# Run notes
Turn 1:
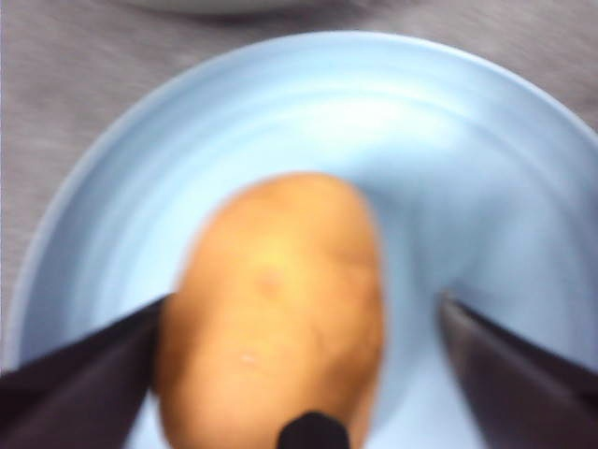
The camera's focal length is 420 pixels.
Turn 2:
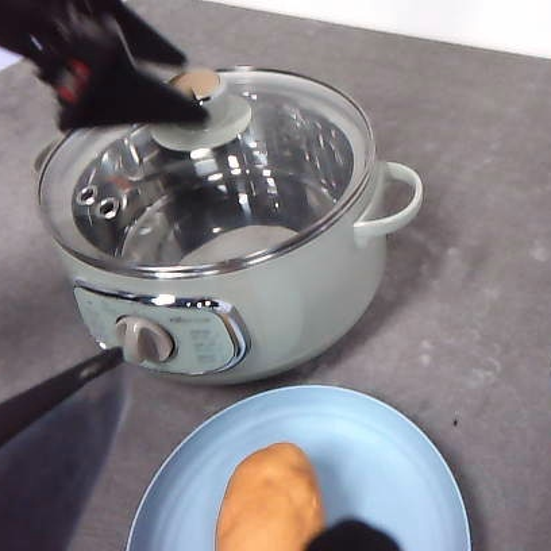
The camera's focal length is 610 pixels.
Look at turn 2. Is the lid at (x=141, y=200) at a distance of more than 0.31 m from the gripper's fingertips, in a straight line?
yes
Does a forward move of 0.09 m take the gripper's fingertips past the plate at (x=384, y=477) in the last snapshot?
no
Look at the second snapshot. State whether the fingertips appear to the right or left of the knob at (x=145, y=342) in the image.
right
